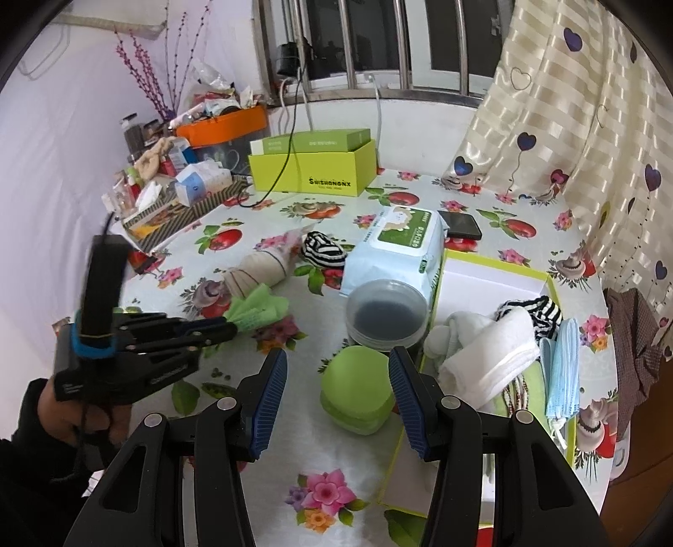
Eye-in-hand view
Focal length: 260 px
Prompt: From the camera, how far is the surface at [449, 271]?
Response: 30.8 cm

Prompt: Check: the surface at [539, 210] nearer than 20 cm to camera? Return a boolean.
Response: false

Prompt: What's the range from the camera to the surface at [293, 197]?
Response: 53.1 cm

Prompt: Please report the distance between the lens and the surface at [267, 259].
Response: 30.6 cm

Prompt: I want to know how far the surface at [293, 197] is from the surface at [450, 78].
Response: 49.1 cm

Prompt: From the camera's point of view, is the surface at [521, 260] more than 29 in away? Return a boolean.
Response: false

